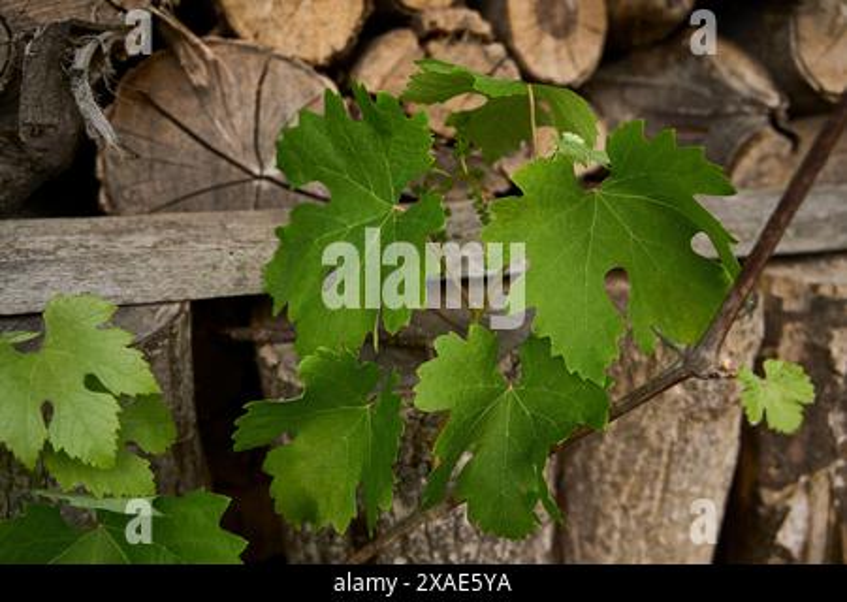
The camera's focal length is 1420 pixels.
Out of the cut log at <655, 465> and the vine leaf at <351, 211>, closest to the camera is the vine leaf.
The spot at pixel <787, 332> is at a depth of 0.973 metres.
The camera sees the spot at pixel <740, 46> at a depth of 1.047 metres.
Going straight from the vine leaf at <351, 211> to the cut log at <655, 465> covers 0.349 metres.
The distance between the lens and the spot at pixel <79, 0> is 0.784 metres.
The estimated depth of the spot at pixel <610, 441> from the camera is 0.948 metres.
